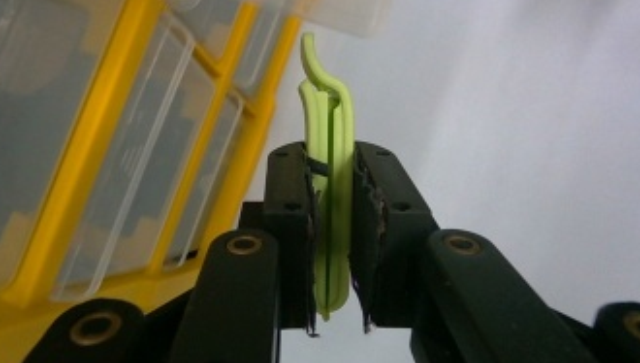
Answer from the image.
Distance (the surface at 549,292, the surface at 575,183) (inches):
3.4
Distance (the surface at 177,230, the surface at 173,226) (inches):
0.2
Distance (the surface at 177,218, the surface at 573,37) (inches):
13.3
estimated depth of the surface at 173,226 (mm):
237
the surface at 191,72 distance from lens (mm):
205
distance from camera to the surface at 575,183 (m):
0.342
